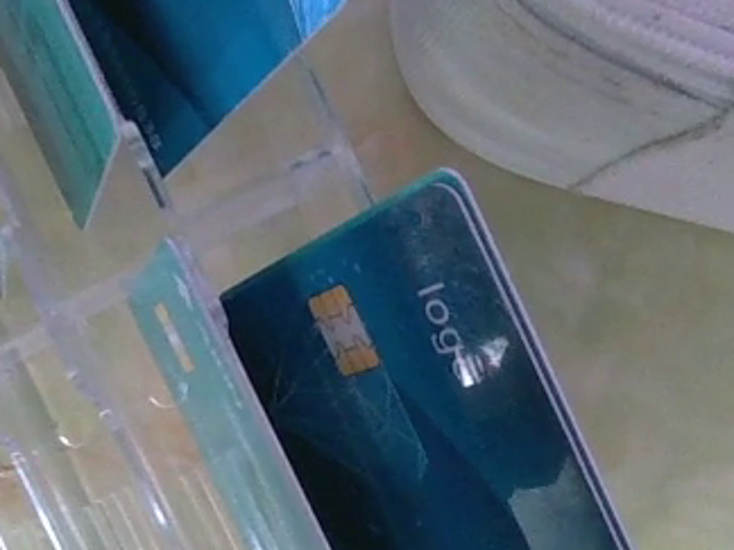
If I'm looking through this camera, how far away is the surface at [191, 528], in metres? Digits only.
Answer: 0.198
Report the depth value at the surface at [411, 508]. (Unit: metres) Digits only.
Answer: 0.110
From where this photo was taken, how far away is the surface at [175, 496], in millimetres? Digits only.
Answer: 197
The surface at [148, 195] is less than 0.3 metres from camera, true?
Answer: yes
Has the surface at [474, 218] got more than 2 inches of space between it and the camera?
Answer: yes
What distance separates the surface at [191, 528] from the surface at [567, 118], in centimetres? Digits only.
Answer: 12.1
